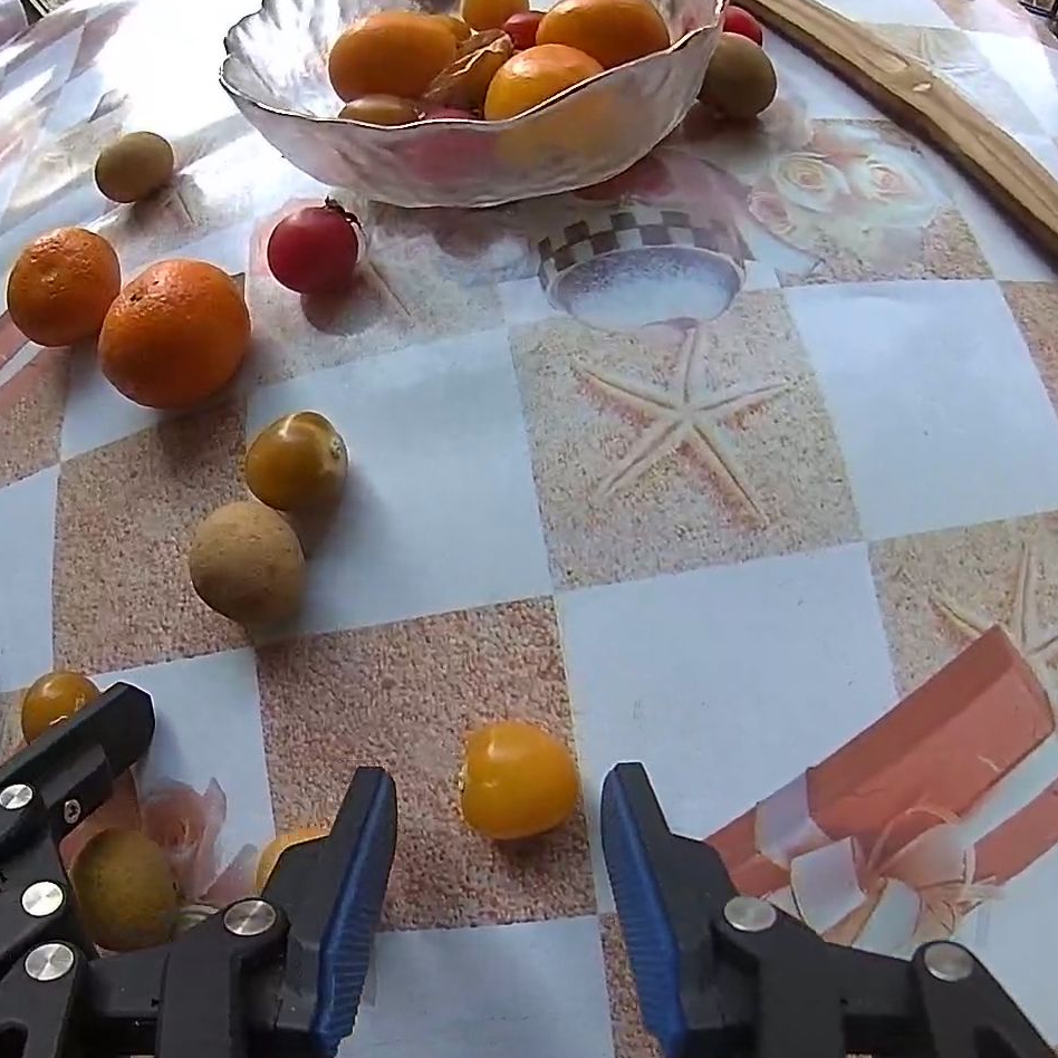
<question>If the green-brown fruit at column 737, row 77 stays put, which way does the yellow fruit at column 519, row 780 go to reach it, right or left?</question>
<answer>right</answer>
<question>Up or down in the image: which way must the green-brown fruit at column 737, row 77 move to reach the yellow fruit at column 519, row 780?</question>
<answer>down</answer>
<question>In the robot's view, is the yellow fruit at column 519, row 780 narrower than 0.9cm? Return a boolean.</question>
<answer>false</answer>
